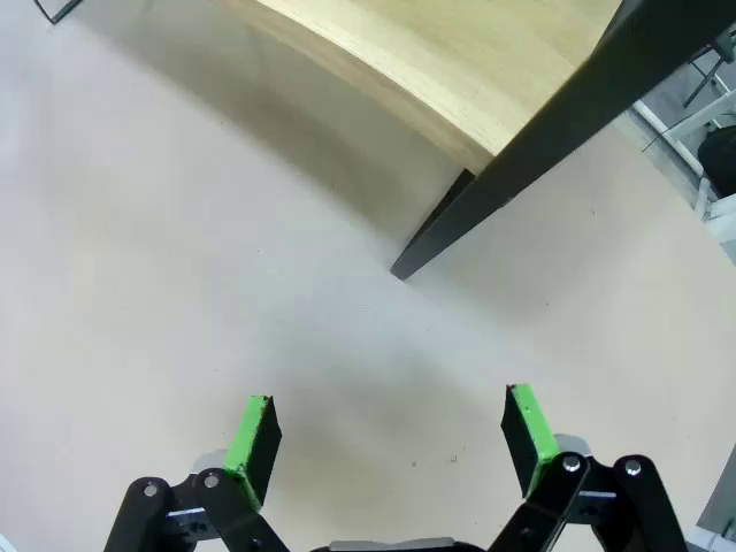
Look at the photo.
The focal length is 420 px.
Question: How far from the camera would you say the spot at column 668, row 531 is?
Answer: 63 mm.

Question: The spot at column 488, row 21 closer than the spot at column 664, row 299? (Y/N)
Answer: Y.

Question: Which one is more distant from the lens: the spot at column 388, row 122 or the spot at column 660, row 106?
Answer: The spot at column 660, row 106.

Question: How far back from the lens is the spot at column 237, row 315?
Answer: 246 mm.

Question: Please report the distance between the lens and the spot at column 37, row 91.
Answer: 245 mm.

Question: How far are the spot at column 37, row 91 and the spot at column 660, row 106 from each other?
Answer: 1860 mm.

